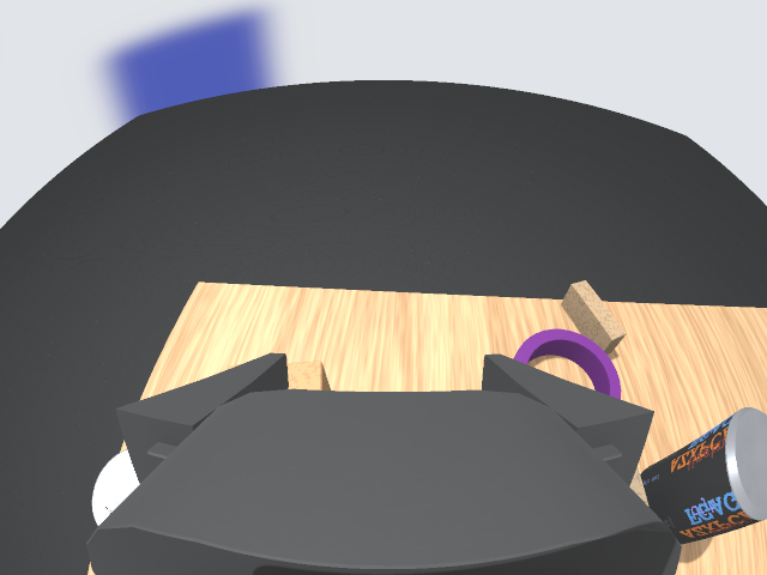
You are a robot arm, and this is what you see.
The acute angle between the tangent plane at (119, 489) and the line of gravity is 83°.
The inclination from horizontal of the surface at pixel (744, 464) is 0°.
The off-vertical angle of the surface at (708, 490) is 0°.
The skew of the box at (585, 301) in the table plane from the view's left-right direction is 76°.
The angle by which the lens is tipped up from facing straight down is 44°.
